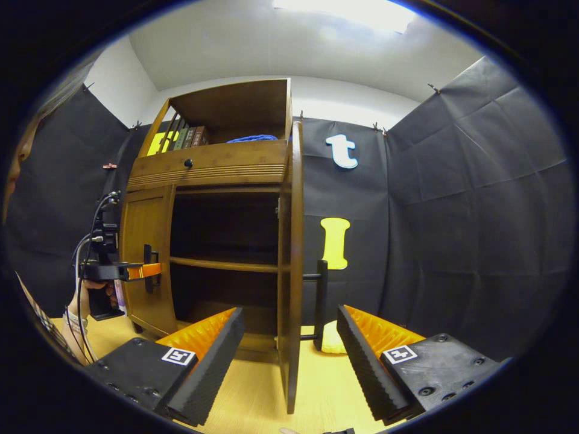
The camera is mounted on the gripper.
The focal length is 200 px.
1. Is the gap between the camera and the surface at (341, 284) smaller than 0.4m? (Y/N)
N.
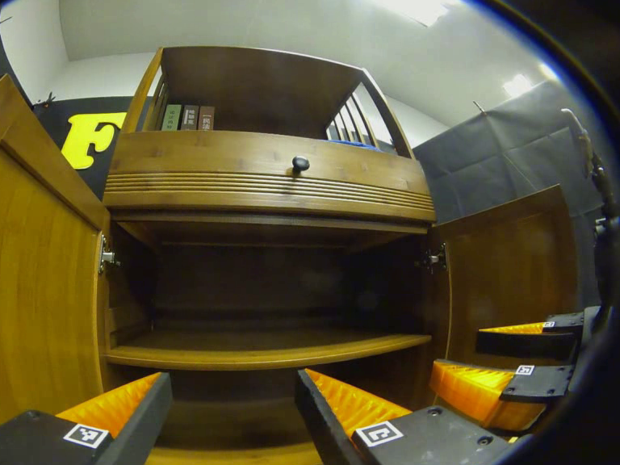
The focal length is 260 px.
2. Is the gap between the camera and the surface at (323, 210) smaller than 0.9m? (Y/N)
Y.
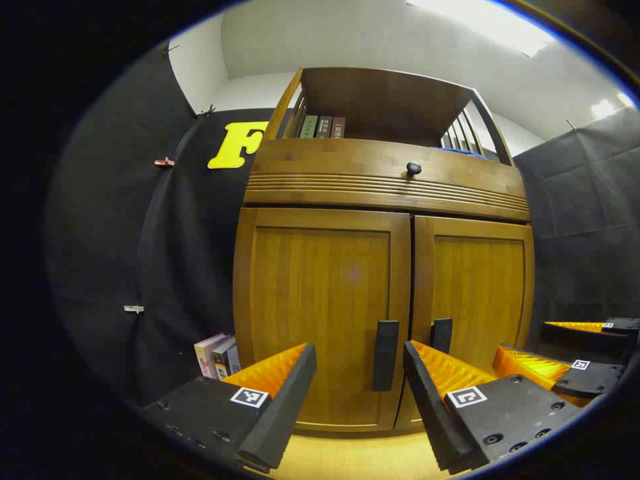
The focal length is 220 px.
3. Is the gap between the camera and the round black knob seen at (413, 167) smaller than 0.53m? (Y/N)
Y.
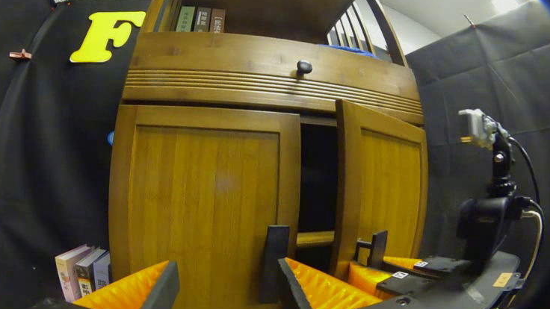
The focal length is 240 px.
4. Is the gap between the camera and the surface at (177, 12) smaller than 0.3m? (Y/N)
N.
